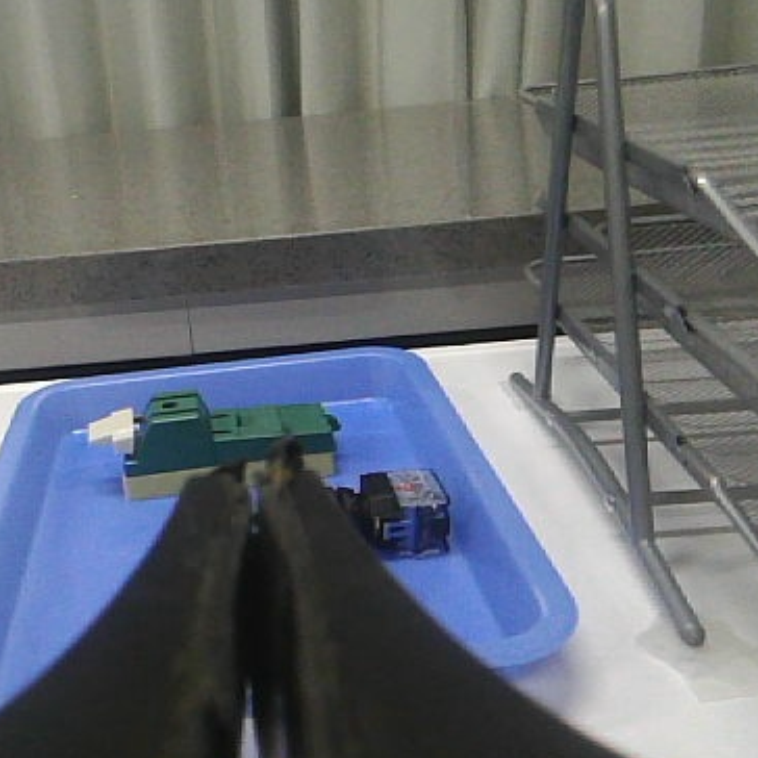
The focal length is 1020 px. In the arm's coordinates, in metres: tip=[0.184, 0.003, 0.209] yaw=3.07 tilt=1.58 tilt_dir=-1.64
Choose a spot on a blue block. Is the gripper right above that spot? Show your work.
Blue block: at (400, 511)
Where the gripper would land: below the picture
Error right in the picture ≈ 0.063 m
Error up in the picture ≈ 0.321 m
Picture right, in the arm's axes = (cos(yaw), sin(yaw)) = (cos(3.07), sin(3.07)) = (-0.997, 0.072)
Picture up, in the arm's axes = (-sin(yaw), cos(yaw)) = (-0.072, -0.997)
Move = error right * picture right + error up * picture up = 0.063 * (-0.997, 0.072) + 0.321 * (-0.072, -0.997) = (-0.086, -0.316) m
Goal = tip + move = (0.184, 0.003) + (-0.086, -0.316) = (0.098, -0.313) m
Distance to move = sqrt((-0.086)^2 + (-0.316)^2) = 0.327 m
Lined up (within 0.02 m)? 0.327 >= 0.02, so no
